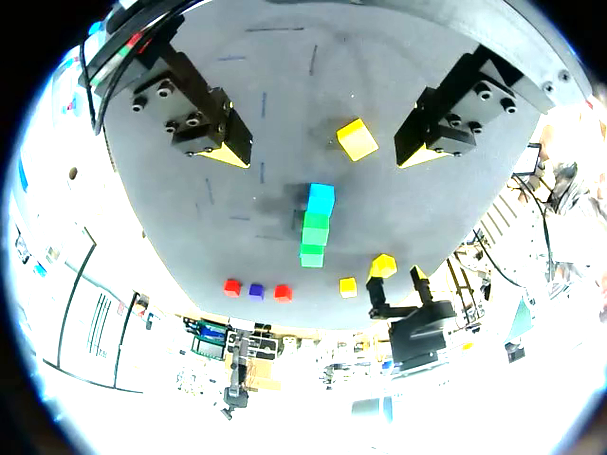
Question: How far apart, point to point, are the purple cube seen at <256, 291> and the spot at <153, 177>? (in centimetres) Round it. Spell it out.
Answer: Thirty-three centimetres.

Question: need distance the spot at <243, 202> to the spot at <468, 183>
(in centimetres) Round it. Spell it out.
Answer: Thirty-four centimetres.

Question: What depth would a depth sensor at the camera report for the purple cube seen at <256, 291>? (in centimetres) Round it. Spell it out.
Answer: Forty-five centimetres.

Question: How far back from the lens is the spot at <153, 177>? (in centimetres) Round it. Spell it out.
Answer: Twenty-three centimetres.

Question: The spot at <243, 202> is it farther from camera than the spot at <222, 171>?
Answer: Yep.

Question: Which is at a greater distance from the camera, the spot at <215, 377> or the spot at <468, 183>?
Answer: The spot at <215, 377>.

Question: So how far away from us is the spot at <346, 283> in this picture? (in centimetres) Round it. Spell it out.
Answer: Forty-two centimetres.

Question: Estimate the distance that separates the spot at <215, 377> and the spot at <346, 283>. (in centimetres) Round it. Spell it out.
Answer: Four hundred sixty-nine centimetres.

